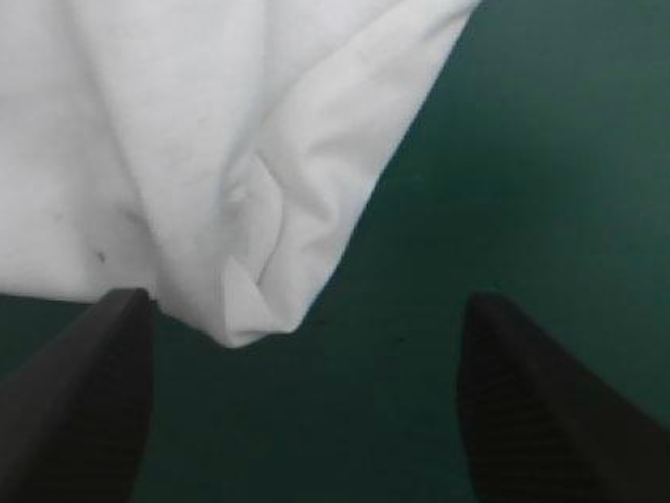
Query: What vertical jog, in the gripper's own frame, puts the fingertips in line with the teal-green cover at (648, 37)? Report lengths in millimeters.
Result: up: 35
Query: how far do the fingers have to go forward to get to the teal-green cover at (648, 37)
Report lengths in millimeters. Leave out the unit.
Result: 63
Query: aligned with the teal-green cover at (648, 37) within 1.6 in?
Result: no
